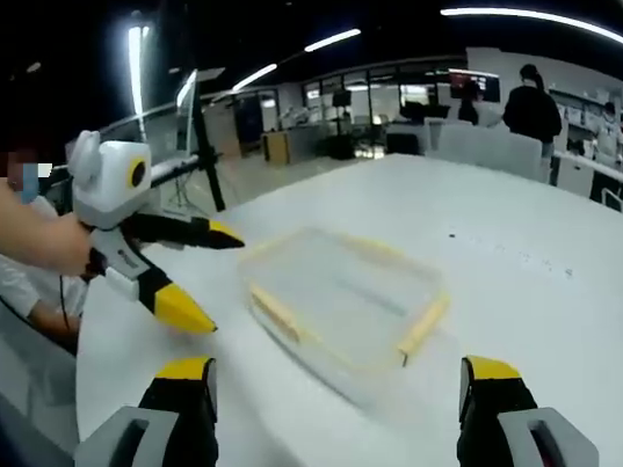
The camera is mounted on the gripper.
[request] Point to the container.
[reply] (349, 298)
